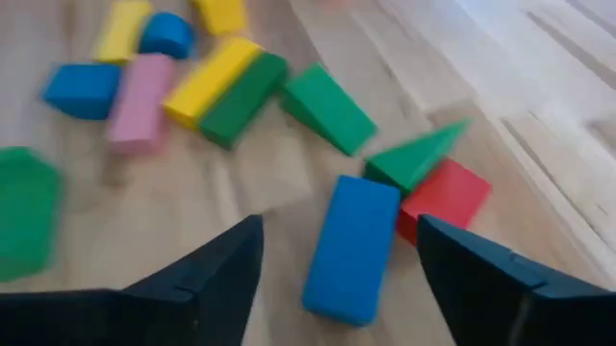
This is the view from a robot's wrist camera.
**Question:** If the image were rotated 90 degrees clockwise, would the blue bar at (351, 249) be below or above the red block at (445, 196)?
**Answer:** Above.

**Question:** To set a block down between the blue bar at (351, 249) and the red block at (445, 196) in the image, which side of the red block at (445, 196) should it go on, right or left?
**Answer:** Left.

